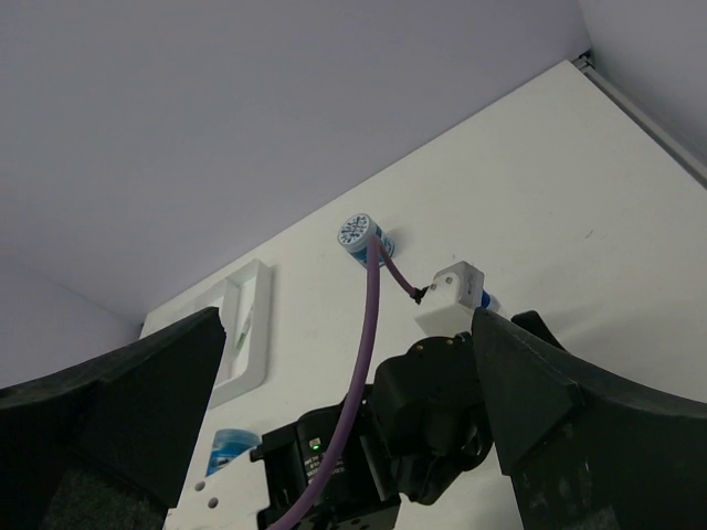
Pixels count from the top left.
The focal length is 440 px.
(1) Depth to the surface at (307, 433), please. In millimetres, please.
Solution: Around 295 millimetres.
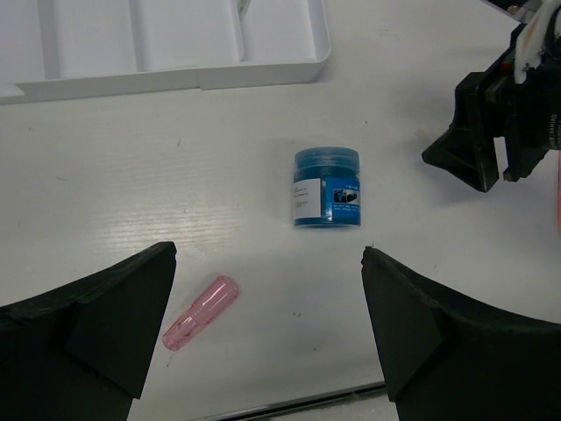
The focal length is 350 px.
(2) Depth to the surface at (134, 50), please. In millimetres, please.
Solution: Around 348 millimetres.
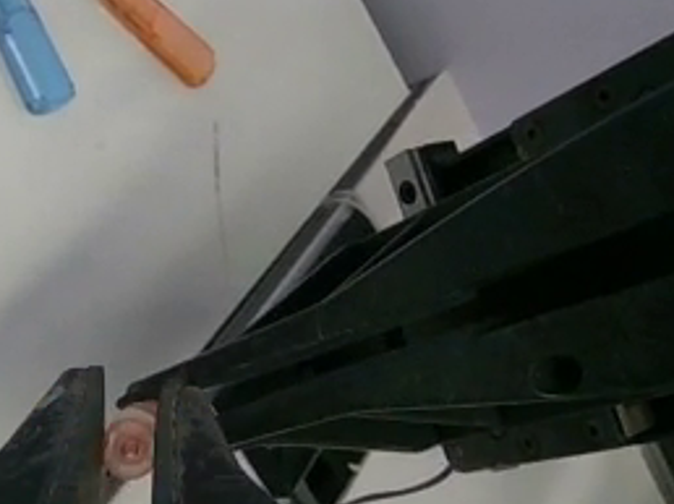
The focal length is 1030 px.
(3) Depth to the surface at (137, 330), please. In millimetres, please.
Solution: Around 508 millimetres.
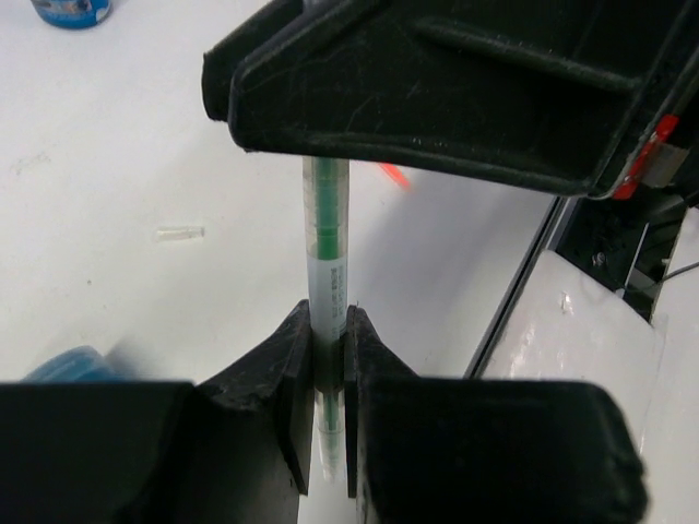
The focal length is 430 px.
(4) Depth to the surface at (619, 93), please. In millimetres, please.
Solution: Around 89 millimetres.
